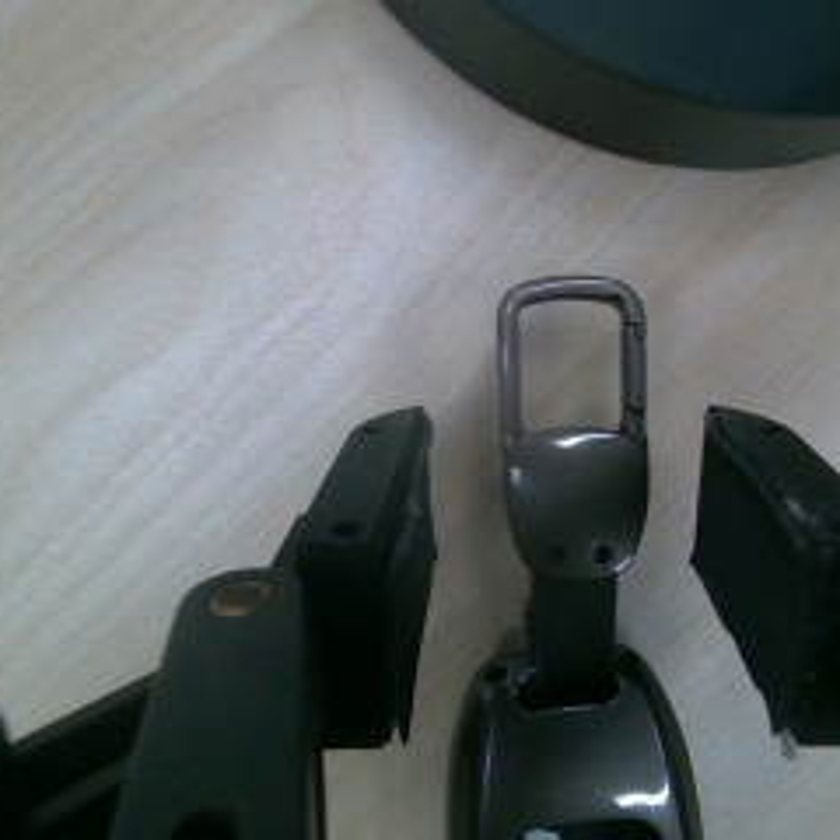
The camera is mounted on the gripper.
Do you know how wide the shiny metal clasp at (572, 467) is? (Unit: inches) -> ~0.7in.
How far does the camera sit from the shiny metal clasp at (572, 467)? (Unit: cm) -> ~8.8cm.
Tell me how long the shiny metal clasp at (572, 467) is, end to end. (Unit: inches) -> ~1.4in.
